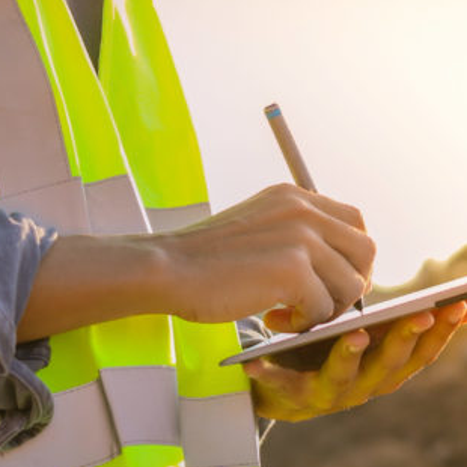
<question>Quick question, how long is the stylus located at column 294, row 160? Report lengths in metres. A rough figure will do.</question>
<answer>0.16 m</answer>
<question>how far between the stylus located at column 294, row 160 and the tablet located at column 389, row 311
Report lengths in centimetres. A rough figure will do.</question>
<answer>18 cm</answer>
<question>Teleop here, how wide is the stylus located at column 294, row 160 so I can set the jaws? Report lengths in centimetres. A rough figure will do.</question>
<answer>1 cm</answer>
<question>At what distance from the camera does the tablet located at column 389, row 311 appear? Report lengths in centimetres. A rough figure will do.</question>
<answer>95 cm</answer>
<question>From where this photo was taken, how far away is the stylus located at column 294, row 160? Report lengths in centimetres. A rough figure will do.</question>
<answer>109 cm</answer>
